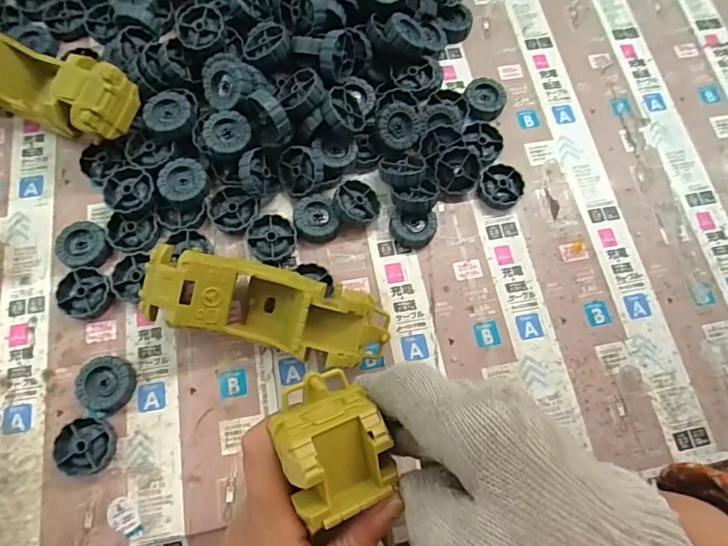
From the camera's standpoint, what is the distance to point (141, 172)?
0.371 m

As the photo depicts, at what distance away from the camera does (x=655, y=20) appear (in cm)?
48.1

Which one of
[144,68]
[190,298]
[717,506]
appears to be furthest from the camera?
[144,68]

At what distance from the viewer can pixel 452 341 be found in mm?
368

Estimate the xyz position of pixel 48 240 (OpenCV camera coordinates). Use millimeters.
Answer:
(-257, -27, 380)

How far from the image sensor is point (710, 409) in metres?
0.361

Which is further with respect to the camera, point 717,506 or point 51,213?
point 51,213

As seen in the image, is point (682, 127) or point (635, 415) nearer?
point (635, 415)

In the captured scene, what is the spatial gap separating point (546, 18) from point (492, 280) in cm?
29.3

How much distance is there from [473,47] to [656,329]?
1.017ft

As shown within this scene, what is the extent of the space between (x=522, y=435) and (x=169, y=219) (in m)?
0.312

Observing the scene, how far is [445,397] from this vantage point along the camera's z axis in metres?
0.213

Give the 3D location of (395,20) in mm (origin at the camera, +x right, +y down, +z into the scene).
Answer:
(27, -217, 401)

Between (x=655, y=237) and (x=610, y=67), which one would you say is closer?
(x=655, y=237)

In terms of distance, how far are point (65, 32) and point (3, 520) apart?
411mm

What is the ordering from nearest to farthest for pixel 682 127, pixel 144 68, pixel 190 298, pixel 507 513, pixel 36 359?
pixel 507 513 < pixel 190 298 < pixel 36 359 < pixel 144 68 < pixel 682 127

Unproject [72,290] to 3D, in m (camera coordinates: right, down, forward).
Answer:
(-0.222, 0.014, 0.356)

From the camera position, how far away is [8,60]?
383 mm

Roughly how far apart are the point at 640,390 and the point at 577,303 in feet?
0.263

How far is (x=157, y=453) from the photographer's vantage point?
1.088 feet

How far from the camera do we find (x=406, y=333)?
36.6cm

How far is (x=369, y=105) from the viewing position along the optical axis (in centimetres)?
40.7

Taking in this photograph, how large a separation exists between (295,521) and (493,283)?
24.2cm
